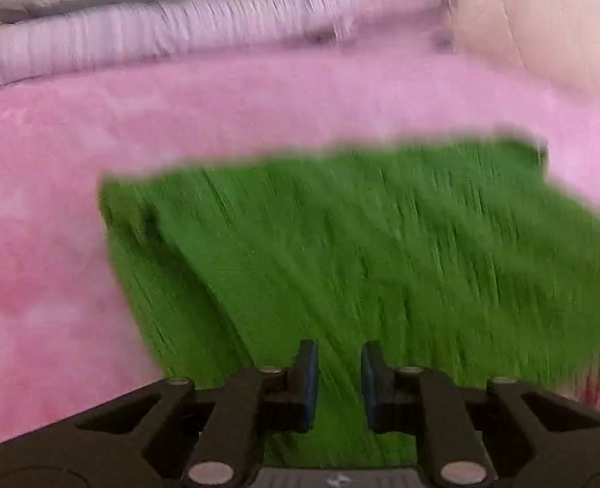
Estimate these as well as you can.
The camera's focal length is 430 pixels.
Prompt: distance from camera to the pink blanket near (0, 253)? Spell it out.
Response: twenty-six centimetres

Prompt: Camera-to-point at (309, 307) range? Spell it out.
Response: twenty centimetres

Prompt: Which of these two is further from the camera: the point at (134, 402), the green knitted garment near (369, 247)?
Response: the green knitted garment near (369, 247)

